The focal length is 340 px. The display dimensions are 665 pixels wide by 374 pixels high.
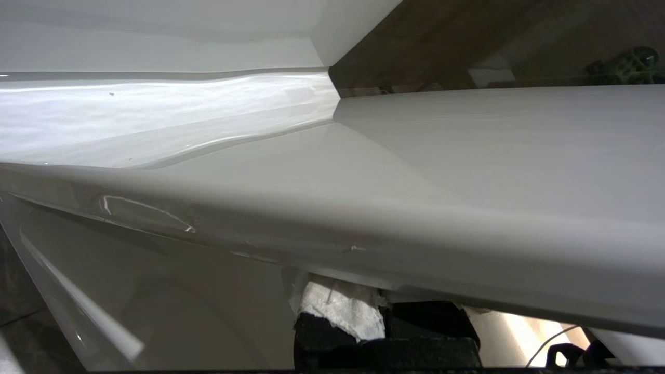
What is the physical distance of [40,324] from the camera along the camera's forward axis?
0.549 meters

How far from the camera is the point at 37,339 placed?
1.776ft

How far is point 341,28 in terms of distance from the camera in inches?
15.42
